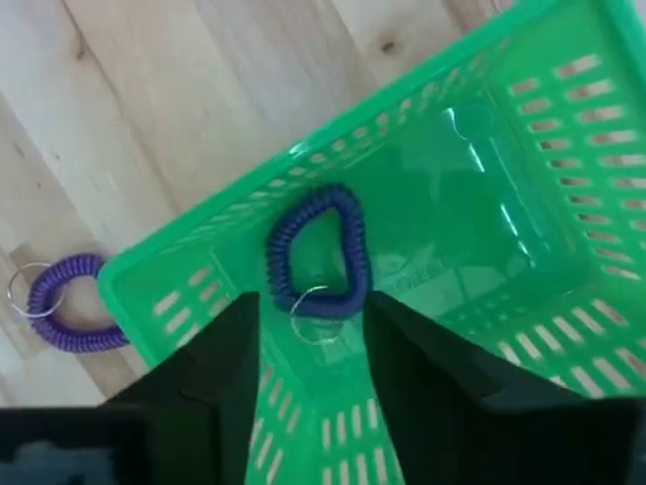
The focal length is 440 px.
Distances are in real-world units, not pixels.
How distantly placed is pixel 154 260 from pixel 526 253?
134 millimetres

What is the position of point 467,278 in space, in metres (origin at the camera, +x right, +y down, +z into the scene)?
(0.055, 0.014, 0.175)

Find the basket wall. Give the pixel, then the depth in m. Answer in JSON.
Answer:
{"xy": [186, 303], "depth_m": 0.153}

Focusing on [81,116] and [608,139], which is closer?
[608,139]

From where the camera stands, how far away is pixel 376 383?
0.101m

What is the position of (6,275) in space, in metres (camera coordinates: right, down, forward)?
(-0.149, 0.016, 0.190)

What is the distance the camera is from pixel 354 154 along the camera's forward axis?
0.509 feet

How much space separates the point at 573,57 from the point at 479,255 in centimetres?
7.6

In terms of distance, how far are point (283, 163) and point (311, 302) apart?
3.06 inches

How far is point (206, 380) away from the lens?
0.063m

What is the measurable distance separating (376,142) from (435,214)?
0.120ft

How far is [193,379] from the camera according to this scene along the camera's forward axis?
2.47 inches

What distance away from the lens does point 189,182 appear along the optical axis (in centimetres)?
17.4

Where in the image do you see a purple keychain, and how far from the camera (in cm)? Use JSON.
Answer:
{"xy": [318, 263], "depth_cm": 17.7}

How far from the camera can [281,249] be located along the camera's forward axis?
6.74 inches

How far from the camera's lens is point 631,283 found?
0.153 metres

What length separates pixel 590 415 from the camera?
0.044m

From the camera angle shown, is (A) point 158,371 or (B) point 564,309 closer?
(A) point 158,371

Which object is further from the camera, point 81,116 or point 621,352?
point 81,116
